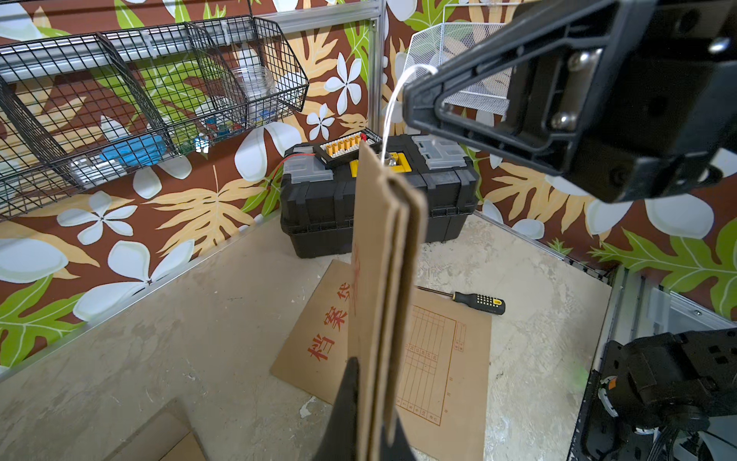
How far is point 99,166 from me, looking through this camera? Around 32.7 cm
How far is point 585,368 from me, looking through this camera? Around 43.9 cm
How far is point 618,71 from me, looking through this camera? Around 9.9 cm
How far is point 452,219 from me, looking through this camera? Around 57.0 cm
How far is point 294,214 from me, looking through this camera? Around 49.6 cm
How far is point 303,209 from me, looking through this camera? Around 48.4 cm
